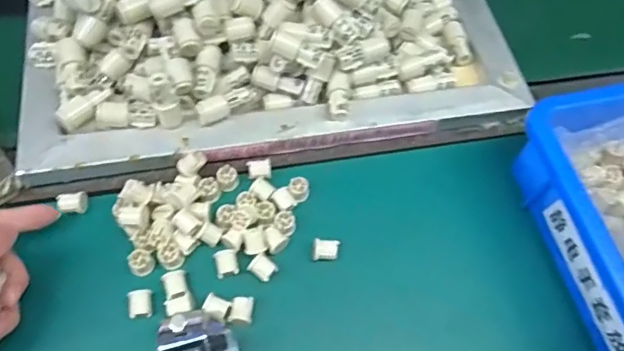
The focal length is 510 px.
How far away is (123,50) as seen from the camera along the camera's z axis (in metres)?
0.394

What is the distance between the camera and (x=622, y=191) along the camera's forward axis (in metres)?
0.403

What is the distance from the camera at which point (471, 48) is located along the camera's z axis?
0.471m

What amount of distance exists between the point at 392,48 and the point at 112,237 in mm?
287

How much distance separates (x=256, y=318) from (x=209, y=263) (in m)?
0.052

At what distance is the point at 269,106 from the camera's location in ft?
1.380

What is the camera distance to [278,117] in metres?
0.416

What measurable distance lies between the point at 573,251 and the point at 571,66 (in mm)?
229

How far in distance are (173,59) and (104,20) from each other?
0.069m

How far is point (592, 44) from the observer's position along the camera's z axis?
1.710 feet

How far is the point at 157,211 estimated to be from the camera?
0.379m

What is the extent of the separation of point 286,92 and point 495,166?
0.609ft

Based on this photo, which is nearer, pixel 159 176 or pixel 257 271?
pixel 257 271

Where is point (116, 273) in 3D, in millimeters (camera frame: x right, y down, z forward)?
(-138, 69, 361)

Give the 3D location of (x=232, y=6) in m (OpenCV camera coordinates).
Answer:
(-0.063, -0.135, 0.407)

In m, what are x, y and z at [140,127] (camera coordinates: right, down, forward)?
(-0.133, -0.037, 0.398)

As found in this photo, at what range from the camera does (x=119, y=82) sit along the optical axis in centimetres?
40.8

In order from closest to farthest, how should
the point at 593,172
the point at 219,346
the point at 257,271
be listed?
1. the point at 219,346
2. the point at 257,271
3. the point at 593,172

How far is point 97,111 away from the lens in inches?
15.06

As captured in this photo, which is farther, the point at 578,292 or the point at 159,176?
the point at 159,176

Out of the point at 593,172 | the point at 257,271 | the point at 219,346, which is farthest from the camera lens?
the point at 593,172

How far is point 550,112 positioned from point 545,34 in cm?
20.5
